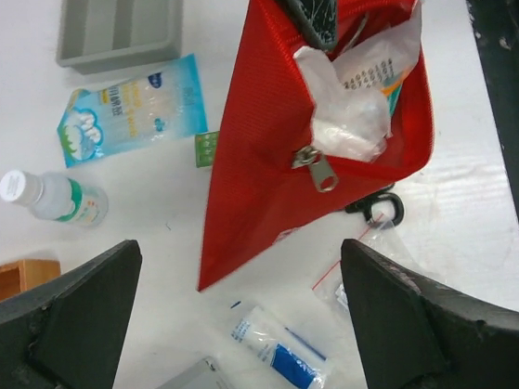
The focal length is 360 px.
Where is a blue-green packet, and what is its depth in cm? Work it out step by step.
Pixel: (140, 112)
Edges: (58, 129), (201, 92)
Span in the image = √((201 - 58)² + (129 - 92)²) = 148 px
Real span ≈ 16.9 cm
Depth = focal length · real span / span in the image = 360 · 16.9 / 148 = 41.1 cm
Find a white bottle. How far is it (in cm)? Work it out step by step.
Pixel: (51, 196)
Edges: (49, 219), (57, 173)
Span in the image = √((57 - 49)² + (219 - 173)²) = 47 px
Real span ≈ 4.3 cm
Depth = focal length · real span / span in the image = 360 · 4.3 / 47 = 32.9 cm
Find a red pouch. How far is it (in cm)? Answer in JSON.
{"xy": [262, 199], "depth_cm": 14.2}
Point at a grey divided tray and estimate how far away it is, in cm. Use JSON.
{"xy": [120, 22], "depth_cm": 40.4}
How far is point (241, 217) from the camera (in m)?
0.154
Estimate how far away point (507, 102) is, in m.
0.311
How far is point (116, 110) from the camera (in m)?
0.389
